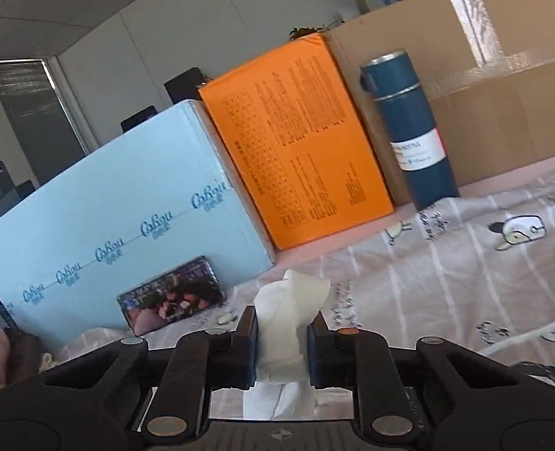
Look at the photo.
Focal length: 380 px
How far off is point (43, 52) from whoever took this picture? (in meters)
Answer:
3.37 m
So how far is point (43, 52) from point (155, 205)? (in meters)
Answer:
4.20 m
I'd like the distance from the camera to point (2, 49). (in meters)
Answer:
2.66 m
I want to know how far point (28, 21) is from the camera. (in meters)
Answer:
2.52 m
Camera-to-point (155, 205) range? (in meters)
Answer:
0.52 m
